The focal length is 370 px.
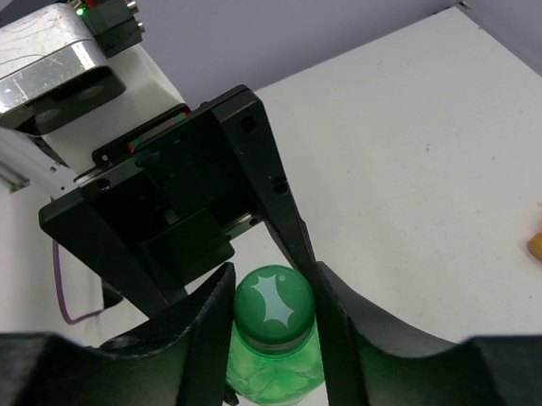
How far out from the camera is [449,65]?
700 millimetres

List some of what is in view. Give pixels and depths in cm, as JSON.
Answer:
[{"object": "cap", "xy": [273, 304], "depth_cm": 12.8}]

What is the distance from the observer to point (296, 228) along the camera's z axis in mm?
186

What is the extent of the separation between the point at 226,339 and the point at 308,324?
0.101ft

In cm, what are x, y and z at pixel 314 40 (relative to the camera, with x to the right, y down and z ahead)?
(9.1, -34.5, 79.5)

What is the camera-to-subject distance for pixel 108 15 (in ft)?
0.405

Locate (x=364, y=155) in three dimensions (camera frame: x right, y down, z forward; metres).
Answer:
(0.159, -0.081, 0.637)

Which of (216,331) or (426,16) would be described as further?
(426,16)

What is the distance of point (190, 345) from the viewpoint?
0.067 metres

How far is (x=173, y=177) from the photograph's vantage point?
181 mm

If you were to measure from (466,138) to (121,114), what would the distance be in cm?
59.2

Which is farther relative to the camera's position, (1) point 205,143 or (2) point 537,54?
(2) point 537,54

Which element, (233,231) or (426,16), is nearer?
(233,231)

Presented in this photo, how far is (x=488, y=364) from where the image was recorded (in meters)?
0.032

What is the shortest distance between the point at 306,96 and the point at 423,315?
0.468 m

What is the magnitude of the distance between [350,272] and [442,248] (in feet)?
0.444

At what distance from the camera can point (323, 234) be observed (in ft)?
1.894

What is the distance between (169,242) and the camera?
8.02 inches
